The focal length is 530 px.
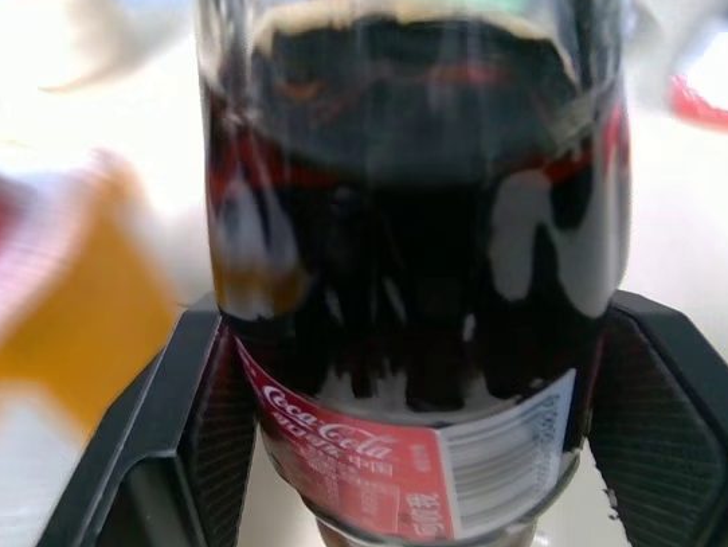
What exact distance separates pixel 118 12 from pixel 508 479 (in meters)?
0.52

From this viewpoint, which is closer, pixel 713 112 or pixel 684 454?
pixel 684 454

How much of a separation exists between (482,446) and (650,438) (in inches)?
0.92

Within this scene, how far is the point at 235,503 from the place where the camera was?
7.1 cm

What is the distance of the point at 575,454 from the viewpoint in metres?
0.07

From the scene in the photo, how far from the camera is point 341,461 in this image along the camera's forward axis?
6.3cm

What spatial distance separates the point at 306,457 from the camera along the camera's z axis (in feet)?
0.22

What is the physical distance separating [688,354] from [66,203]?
0.14m

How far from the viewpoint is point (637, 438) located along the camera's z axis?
0.229ft

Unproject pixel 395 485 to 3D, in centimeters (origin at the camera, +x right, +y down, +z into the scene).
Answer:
(0.4, 2.5, 6.3)

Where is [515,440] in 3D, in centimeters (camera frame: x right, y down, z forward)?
(1.7, 1.9, 6.2)

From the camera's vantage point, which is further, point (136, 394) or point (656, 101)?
point (656, 101)

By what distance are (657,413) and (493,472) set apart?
0.072 feet

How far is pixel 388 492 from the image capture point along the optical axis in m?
0.06

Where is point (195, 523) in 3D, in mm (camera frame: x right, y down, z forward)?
(-20, 29, 60)

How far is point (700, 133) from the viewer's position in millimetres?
293

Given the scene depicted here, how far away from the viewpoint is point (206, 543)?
0.205 ft

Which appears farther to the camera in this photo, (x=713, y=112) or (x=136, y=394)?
(x=713, y=112)

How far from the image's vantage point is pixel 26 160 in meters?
0.14

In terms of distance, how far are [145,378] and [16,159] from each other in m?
0.11

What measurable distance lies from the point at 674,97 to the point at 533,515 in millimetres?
286
